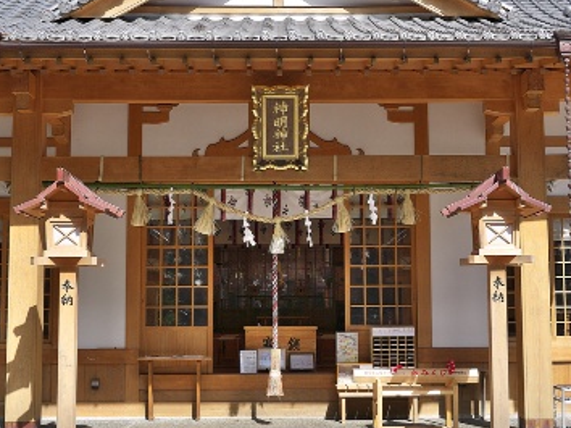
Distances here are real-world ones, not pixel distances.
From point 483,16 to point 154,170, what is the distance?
14.7 ft

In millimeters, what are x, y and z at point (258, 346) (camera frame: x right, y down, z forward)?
(-453, 2225, 15782)

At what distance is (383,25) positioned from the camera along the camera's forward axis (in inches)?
438

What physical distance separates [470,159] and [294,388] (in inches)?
162

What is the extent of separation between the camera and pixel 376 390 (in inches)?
438

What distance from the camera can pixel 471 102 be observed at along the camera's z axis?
12532 millimetres

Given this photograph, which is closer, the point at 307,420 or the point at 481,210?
the point at 481,210

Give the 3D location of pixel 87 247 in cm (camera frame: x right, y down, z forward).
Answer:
(-222, 37, 1036)

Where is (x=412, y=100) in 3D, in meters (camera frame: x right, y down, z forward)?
(1.53, -1.37, 11.09)

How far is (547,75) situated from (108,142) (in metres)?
5.86

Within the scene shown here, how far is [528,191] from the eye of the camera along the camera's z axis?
10.8 meters

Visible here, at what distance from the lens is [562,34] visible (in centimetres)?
971

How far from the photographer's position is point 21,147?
35.3 feet

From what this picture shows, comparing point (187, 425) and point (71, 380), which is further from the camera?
point (187, 425)

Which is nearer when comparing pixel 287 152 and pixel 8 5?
pixel 287 152

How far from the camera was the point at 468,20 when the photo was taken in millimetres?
11330

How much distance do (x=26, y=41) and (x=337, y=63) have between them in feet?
11.3

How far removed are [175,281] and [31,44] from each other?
4291 mm

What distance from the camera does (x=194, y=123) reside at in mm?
12798

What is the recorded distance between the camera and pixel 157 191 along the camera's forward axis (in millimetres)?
10964

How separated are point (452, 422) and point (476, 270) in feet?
7.55
